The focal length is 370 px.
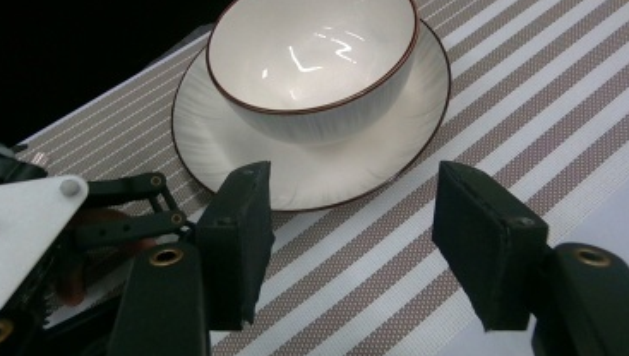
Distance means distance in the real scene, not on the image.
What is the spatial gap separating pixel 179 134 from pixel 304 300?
130 mm

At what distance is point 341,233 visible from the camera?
0.22 metres

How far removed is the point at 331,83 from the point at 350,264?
0.11 meters

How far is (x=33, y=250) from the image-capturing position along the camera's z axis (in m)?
0.11

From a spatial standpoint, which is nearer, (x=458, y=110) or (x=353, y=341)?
(x=353, y=341)

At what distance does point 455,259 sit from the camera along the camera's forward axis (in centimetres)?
8.9

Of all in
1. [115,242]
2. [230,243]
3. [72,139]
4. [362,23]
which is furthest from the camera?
[72,139]

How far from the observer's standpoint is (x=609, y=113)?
8.59 inches

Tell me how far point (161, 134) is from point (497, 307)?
0.869 ft

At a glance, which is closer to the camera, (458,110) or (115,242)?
(115,242)

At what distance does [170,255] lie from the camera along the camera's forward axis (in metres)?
0.07

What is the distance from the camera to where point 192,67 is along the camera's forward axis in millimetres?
266

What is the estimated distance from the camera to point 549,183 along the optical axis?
0.676 feet

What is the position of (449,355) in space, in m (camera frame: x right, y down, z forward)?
(0.064, 0.084, 0.177)

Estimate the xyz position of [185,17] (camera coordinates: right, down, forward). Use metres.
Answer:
(-0.126, -0.157, 0.362)

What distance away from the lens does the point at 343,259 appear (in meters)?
0.21

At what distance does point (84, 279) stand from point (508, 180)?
262mm

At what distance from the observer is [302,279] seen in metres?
0.21

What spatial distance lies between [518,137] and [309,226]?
5.43 inches

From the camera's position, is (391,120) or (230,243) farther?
(391,120)

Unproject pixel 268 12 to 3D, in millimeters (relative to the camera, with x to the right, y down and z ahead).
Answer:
(-29, -103, 230)

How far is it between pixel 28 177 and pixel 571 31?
0.33 metres

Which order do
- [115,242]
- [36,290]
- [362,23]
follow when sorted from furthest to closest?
[362,23] > [115,242] > [36,290]
